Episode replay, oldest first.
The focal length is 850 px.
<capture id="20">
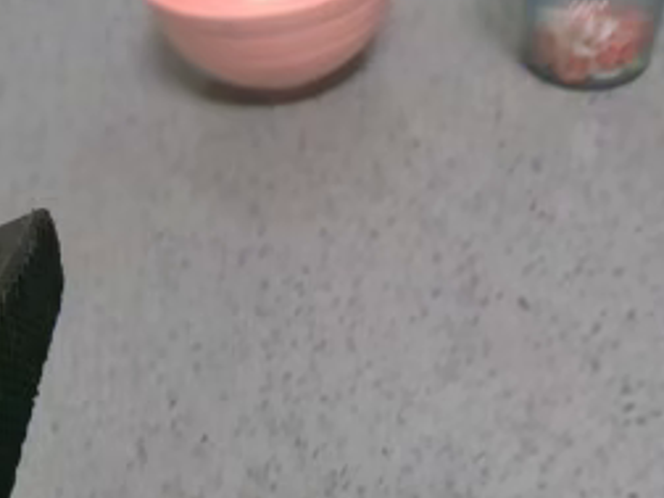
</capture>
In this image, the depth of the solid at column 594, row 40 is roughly 18 inches.
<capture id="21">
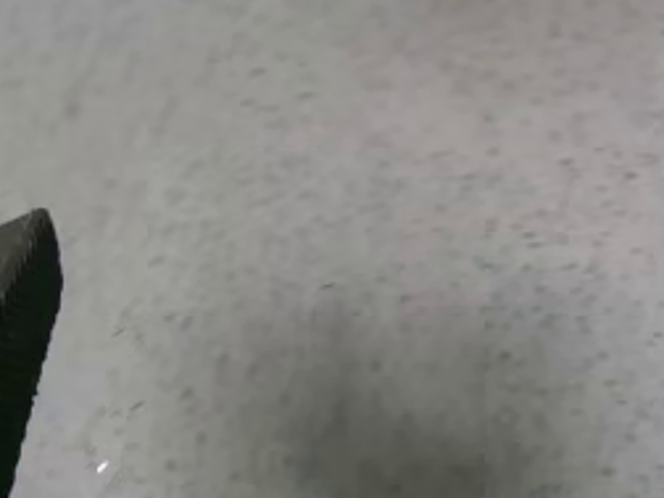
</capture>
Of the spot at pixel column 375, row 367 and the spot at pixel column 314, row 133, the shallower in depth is the spot at pixel column 375, row 367.
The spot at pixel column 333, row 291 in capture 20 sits 15 inches from the camera.
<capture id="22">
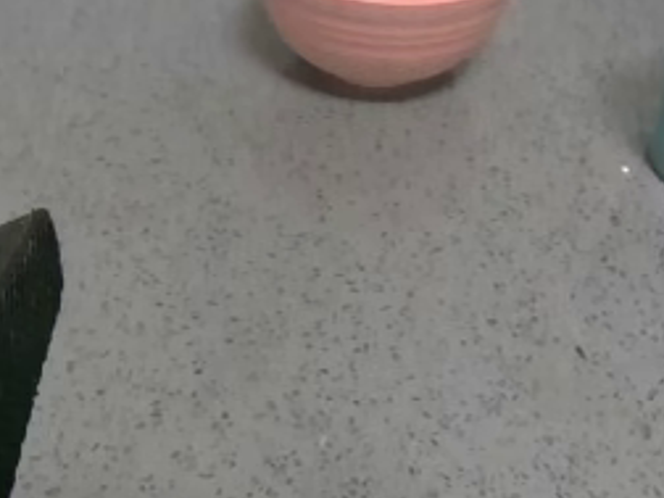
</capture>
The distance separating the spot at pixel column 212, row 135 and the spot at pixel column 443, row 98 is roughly 5 inches.
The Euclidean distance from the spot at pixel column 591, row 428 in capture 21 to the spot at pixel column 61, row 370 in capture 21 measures 9 inches.
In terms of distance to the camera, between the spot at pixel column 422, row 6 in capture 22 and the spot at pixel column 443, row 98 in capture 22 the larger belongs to the spot at pixel column 443, row 98 in capture 22.
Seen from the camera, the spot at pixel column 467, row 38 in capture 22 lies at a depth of 18 inches.
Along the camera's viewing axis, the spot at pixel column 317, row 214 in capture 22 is 16 inches out.
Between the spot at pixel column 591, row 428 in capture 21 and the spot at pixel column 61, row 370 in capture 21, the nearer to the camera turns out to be the spot at pixel column 591, row 428 in capture 21.
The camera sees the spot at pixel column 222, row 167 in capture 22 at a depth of 17 inches.
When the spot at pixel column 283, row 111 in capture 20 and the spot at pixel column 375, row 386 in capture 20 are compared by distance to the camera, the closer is the spot at pixel column 375, row 386 in capture 20.
